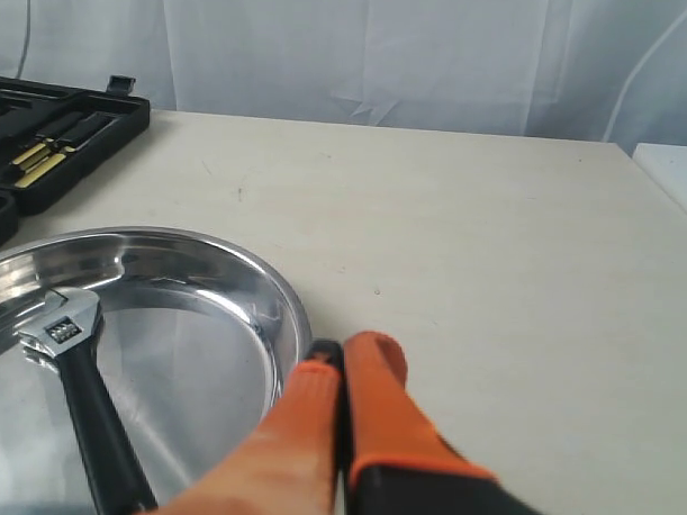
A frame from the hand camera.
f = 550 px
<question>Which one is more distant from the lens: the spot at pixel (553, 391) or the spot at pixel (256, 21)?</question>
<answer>the spot at pixel (256, 21)</answer>
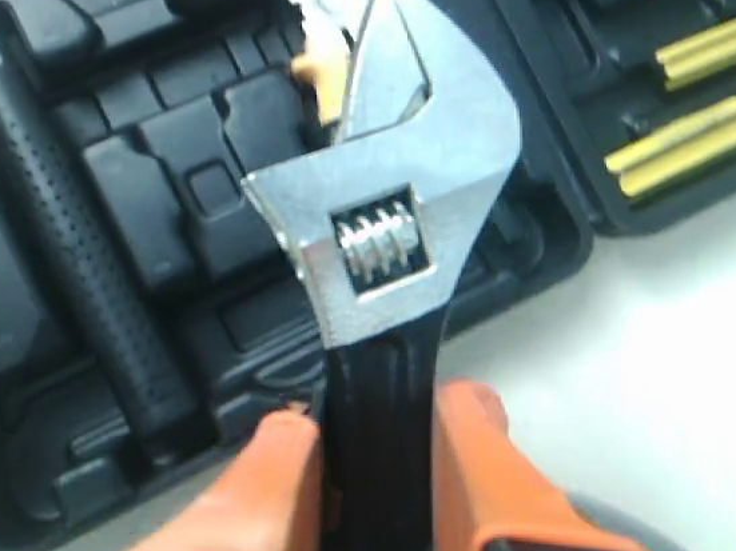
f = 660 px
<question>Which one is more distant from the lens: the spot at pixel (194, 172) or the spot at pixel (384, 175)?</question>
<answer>the spot at pixel (194, 172)</answer>
